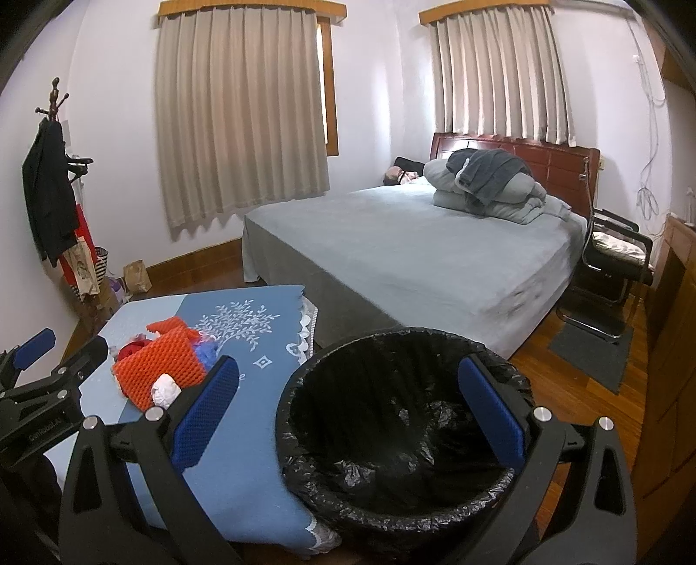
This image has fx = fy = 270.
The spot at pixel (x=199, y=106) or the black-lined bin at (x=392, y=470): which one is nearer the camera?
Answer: For the spot at pixel (x=199, y=106) versus the black-lined bin at (x=392, y=470), closer to the camera is the black-lined bin at (x=392, y=470).
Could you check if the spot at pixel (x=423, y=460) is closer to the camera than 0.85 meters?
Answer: Yes
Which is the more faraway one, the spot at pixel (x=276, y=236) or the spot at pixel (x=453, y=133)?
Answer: Of the spot at pixel (x=276, y=236) and the spot at pixel (x=453, y=133), the one sitting further away is the spot at pixel (x=453, y=133).
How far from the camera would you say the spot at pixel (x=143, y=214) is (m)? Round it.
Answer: The spot at pixel (x=143, y=214) lies at roughly 1.7 meters from the camera.
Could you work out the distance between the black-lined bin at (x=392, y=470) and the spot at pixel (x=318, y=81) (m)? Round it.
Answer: Measured point to point, the black-lined bin at (x=392, y=470) and the spot at pixel (x=318, y=81) are 2.8 meters apart.
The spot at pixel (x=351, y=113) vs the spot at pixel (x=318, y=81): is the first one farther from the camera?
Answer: Yes
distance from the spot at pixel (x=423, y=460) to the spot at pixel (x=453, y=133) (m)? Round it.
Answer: Measured point to point, the spot at pixel (x=423, y=460) and the spot at pixel (x=453, y=133) are 2.8 meters apart.
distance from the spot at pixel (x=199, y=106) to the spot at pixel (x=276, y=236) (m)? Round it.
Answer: The estimated distance from the spot at pixel (x=276, y=236) to the spot at pixel (x=199, y=106) is 1.5 meters.
